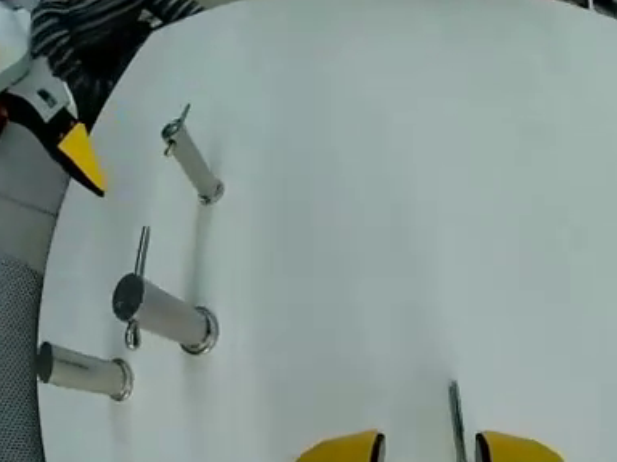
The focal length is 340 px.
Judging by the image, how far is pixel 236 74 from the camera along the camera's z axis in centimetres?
29.0

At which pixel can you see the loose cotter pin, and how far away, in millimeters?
[457,430], 128 millimeters

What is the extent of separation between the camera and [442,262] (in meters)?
0.170

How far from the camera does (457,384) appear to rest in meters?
0.138

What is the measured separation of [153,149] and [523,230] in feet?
0.919

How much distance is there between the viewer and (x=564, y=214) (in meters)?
0.171

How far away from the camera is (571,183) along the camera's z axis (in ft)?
0.594

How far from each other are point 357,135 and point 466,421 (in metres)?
0.186

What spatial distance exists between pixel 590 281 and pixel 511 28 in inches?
12.27

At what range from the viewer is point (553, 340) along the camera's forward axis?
13.7 cm

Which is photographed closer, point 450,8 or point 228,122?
point 228,122

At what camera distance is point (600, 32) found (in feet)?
0.975

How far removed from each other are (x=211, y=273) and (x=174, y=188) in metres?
0.079

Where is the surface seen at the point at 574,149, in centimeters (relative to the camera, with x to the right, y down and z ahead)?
(19.1, -7.1, 19.5)

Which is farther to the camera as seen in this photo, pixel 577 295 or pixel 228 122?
pixel 228 122

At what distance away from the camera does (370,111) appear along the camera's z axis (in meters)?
0.235

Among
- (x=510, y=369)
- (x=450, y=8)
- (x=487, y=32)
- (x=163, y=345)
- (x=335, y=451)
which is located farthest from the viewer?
(x=450, y=8)

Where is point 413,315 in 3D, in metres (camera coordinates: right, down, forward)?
(0.052, 0.042, 0.160)
